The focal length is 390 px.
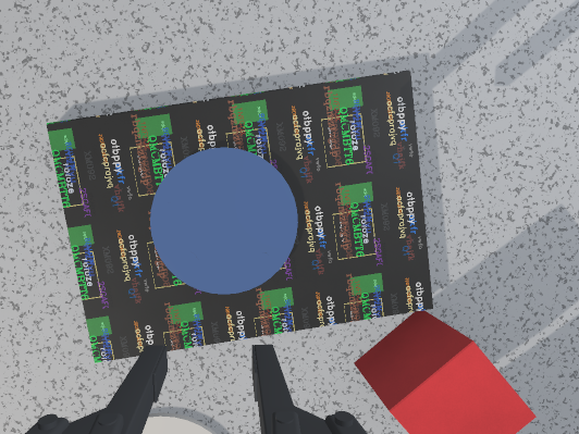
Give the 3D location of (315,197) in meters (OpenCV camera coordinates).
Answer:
(0.014, -0.011, 0.243)

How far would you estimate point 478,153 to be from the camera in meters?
0.270

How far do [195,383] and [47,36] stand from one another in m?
0.233

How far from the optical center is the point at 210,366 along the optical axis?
0.251 meters

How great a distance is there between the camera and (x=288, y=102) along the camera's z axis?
23.6 centimetres

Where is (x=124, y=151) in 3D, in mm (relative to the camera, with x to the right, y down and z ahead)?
(-97, -38, 222)

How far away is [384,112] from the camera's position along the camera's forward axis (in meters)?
0.246

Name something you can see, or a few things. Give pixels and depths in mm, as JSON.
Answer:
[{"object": "book", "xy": [329, 178], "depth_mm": 244}, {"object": "block", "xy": [444, 393], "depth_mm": 216}, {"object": "coaster", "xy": [223, 221], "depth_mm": 231}]

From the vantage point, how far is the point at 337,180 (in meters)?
0.245

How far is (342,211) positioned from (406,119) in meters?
0.067

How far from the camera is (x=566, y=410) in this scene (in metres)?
0.297

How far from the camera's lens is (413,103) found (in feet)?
0.817

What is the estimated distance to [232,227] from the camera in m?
0.232
